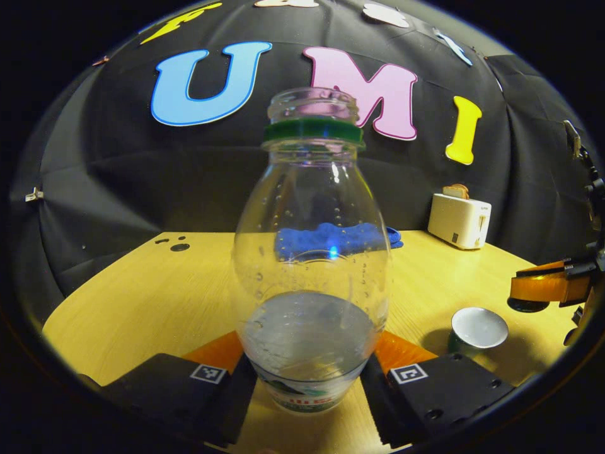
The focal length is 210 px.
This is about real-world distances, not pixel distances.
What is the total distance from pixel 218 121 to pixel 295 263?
18.36 inches

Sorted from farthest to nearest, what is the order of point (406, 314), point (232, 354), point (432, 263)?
point (432, 263)
point (406, 314)
point (232, 354)

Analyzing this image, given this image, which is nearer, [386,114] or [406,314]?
[406,314]

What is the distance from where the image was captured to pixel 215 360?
0.075m

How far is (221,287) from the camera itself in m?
0.281

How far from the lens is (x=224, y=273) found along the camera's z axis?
323 mm

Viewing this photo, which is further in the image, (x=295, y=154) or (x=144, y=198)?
(x=144, y=198)

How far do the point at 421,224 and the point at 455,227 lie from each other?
135 millimetres

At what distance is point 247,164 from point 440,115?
59.8cm

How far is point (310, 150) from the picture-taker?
0.067 m

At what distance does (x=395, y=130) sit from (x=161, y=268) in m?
0.662

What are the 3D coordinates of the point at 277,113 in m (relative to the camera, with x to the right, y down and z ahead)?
(-0.010, -0.052, 0.069)

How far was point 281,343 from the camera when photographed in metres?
0.068

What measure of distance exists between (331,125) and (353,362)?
0.365 feet

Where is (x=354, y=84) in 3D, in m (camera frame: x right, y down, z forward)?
(0.129, -0.409, 0.373)

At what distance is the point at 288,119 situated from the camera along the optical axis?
2.57 inches

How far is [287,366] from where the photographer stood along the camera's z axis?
0.068 metres

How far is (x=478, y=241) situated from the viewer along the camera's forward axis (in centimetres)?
42.7

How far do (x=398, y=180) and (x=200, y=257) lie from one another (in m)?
0.551

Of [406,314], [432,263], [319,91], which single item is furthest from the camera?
[432,263]

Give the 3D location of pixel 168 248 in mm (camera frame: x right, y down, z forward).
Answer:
(-315, 57, 397)

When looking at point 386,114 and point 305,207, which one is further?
point 386,114

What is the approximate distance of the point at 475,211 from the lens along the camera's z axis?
1.326 feet
